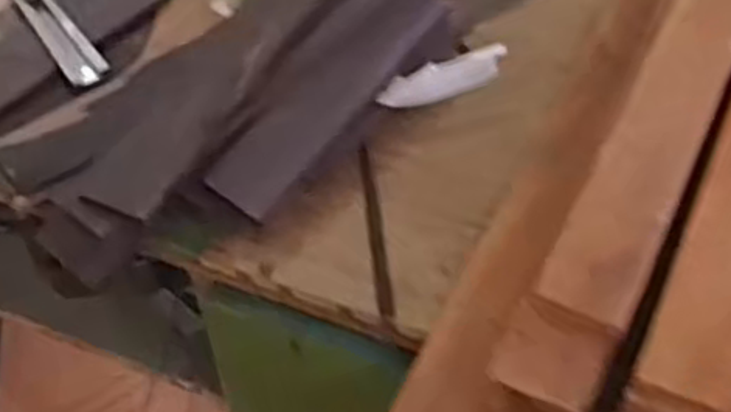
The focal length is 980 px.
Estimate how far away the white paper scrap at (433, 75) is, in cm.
73.0
